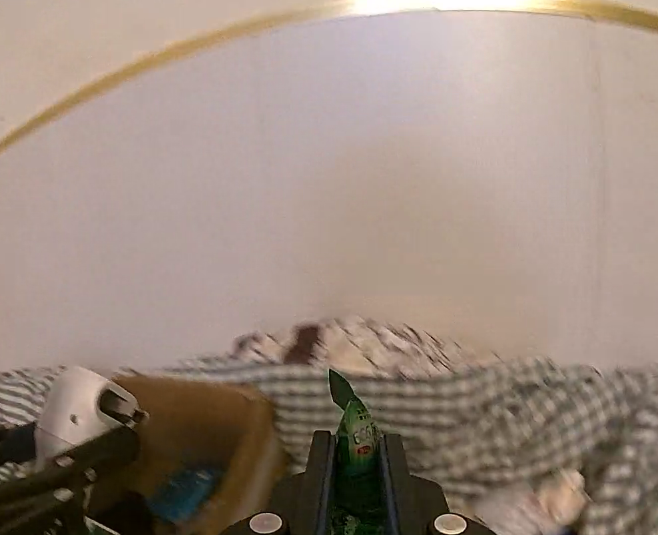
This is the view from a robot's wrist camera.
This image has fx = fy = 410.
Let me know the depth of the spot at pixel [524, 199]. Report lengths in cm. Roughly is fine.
Looks like 41 cm.
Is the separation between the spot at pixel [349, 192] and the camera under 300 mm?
no
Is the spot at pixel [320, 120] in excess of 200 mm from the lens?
yes
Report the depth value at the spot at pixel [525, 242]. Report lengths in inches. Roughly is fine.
The spot at pixel [525, 242] sits about 17 in away.
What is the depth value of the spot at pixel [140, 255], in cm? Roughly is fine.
About 57 cm.
